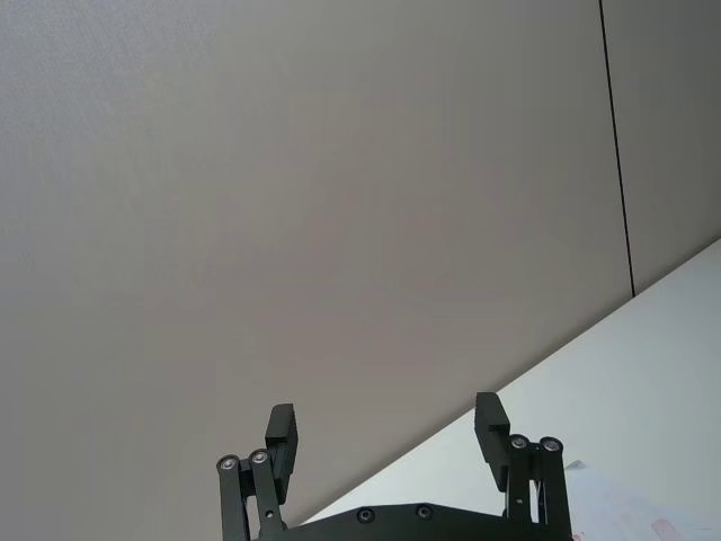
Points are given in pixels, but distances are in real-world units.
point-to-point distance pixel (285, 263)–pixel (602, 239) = 32.4 centimeters
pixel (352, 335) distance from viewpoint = 32.0 centimeters
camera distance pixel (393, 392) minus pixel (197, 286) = 8.6 centimeters
